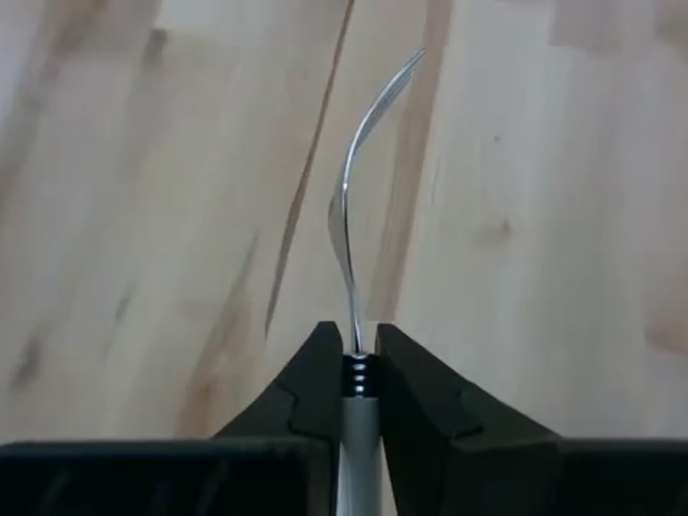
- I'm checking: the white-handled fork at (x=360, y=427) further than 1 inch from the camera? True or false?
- true
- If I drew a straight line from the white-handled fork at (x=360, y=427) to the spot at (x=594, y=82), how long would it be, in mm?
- 187 millimetres
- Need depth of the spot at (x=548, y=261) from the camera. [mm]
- 178 millimetres
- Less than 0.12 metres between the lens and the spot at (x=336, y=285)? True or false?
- false
